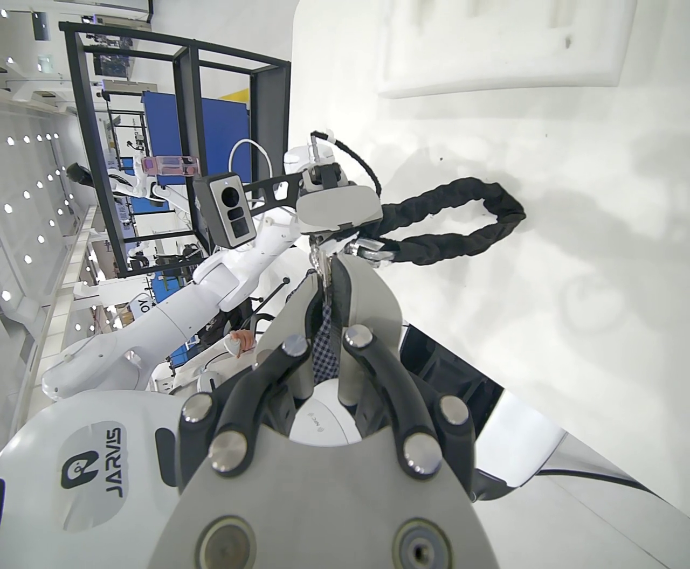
The spot at [422, 155] is it farther from camera than the small metal key at [322, 265]? Write 1 for yes and 0 for no. Answer: 1
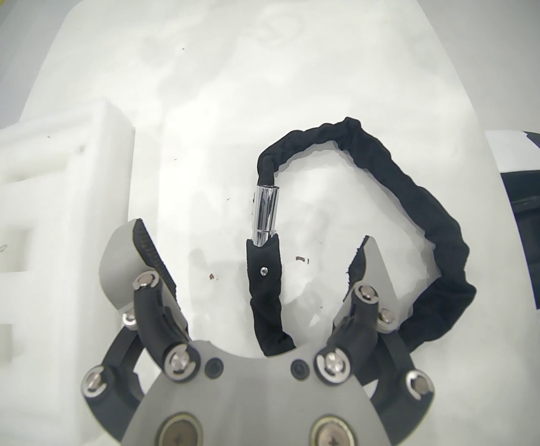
The spot at [292, 138] is it farther from camera than the lock at [263, 274]? Write 1 for yes and 0 for no. Answer: 1
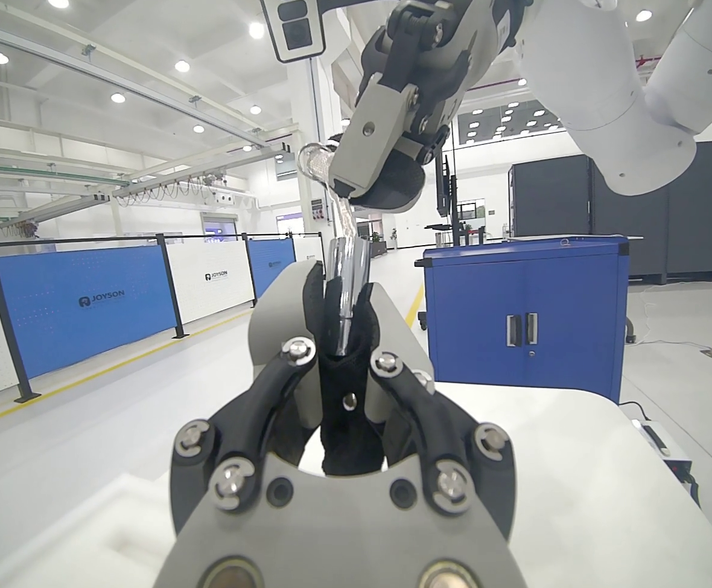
The blue cabinet at [524, 317] is it farther from camera than the spot at [215, 198]? Write 1 for yes and 0 for no. Answer: 0
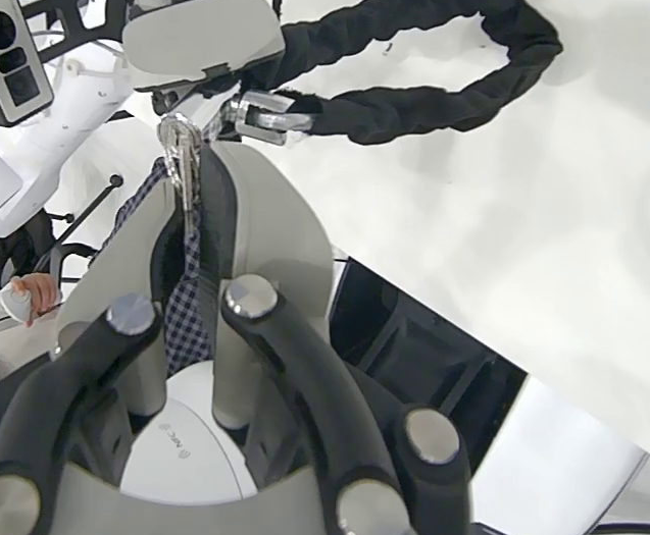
The spot at [339, 481] is it farther from camera than the key at [180, 153]? Write 1 for yes and 0 for no. Answer: 0
